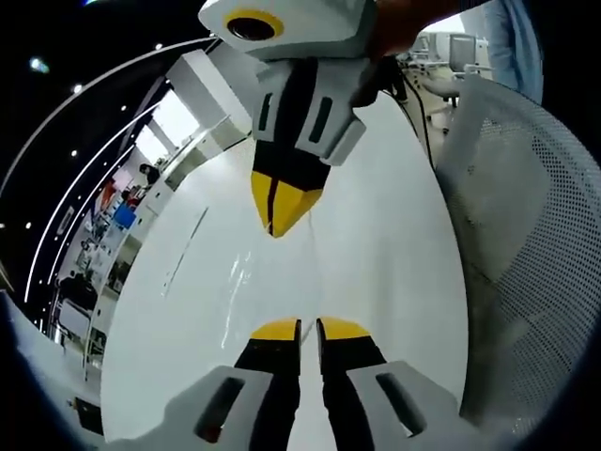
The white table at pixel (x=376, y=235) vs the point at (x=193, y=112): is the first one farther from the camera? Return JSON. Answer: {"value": false}
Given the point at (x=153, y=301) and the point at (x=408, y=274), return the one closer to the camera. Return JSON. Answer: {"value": "point at (x=408, y=274)"}
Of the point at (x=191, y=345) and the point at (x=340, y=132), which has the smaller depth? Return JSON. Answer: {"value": "point at (x=340, y=132)"}
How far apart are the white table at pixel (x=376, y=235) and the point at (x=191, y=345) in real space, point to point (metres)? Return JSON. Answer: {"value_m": 0.355}
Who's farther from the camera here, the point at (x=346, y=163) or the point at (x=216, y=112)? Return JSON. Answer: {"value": "point at (x=216, y=112)"}
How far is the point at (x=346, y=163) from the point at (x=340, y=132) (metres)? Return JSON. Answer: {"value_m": 0.283}
